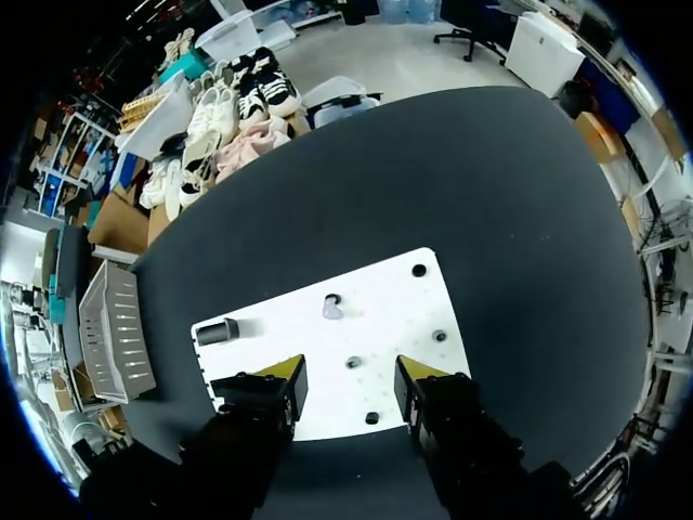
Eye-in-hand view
The front-to-back separation from the spot at (497, 323) back to the spot at (354, 105) is 666 millimeters.
The earbud at pixel (332, 308) appears at a camera distance of 176 millimeters.
The distance between the lens and the spot at (185, 423) is 235 millimeters.
